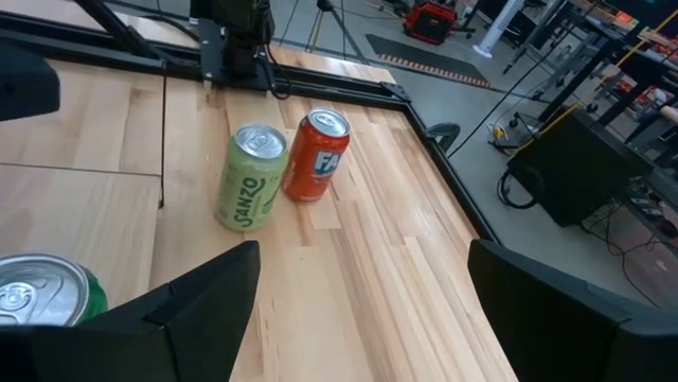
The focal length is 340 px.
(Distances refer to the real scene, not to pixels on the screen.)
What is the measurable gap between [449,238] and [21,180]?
0.535 metres

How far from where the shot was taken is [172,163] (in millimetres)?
447

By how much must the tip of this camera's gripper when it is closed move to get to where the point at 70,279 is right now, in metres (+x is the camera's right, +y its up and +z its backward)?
(-0.139, -0.023, -0.055)

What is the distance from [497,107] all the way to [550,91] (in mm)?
987

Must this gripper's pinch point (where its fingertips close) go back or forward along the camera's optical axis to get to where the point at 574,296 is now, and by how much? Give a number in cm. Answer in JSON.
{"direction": "back", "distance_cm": 4.2}

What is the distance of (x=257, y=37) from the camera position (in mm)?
556

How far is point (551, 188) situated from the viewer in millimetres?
2334

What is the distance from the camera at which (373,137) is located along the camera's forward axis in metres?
0.669

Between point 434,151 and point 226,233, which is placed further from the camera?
point 434,151

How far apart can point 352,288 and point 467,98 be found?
10.997 ft

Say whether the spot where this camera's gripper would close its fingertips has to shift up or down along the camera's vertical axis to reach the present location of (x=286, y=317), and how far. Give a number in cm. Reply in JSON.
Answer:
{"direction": "down", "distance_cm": 11.3}

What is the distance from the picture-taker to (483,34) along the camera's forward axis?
16.244 feet

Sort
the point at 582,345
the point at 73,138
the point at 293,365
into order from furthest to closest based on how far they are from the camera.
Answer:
the point at 73,138
the point at 293,365
the point at 582,345

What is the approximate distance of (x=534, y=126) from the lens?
126.92 inches

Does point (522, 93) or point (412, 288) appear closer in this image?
point (412, 288)

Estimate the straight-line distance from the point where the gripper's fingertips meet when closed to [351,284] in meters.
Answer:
0.328

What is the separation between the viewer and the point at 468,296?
0.482 meters

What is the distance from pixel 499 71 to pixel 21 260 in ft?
16.451

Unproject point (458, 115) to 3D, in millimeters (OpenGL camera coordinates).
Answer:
(1063, 686, -2993)

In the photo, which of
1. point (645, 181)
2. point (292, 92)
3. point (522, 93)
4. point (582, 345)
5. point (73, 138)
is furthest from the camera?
point (522, 93)

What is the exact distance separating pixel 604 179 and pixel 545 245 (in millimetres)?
531

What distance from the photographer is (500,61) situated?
15.471 feet

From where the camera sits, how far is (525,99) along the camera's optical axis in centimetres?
385.5

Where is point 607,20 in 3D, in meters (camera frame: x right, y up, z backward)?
(2.161, 1.378, -2.715)

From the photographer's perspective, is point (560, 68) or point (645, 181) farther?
point (560, 68)

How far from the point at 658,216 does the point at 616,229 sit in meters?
0.258

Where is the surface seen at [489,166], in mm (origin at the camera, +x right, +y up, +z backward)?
(1152, 209, -2571)
